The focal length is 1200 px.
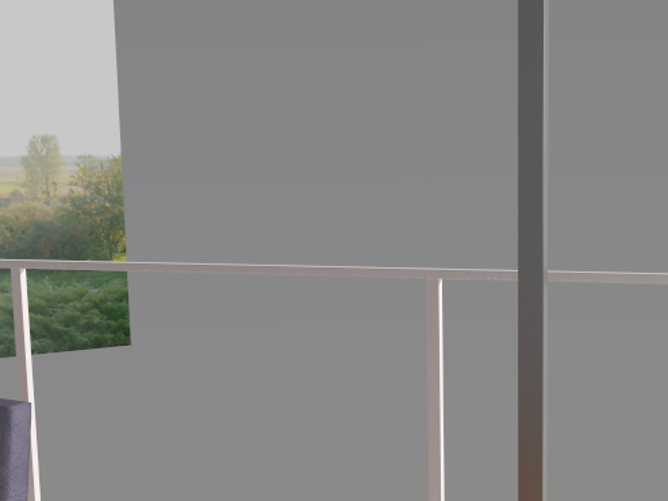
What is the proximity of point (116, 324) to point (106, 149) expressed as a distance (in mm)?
3343

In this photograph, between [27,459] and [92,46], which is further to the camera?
[92,46]

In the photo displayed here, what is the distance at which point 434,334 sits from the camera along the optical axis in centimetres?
317

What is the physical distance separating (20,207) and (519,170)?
68.8 ft

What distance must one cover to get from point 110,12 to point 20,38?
5.70 ft

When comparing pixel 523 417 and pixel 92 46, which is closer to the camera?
pixel 523 417

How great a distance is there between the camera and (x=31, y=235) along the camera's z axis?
22.4 metres

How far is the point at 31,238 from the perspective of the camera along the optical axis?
73.7ft

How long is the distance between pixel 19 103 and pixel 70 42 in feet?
4.86

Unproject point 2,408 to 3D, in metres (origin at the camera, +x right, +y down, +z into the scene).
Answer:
(-0.62, 0.30, 2.28)

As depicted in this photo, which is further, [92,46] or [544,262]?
[92,46]

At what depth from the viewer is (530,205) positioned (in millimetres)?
2255

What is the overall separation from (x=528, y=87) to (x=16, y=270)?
1998 mm

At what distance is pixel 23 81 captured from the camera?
73.0 ft

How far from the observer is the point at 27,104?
22284 millimetres

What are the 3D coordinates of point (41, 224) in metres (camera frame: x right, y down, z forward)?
(-5.38, -0.45, 22.52)

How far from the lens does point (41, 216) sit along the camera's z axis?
2251 centimetres

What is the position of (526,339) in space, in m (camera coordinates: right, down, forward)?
(0.37, 0.17, 2.28)

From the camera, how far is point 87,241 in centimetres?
2293

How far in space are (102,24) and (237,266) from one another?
20.3 m

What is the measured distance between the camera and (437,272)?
10.3 ft
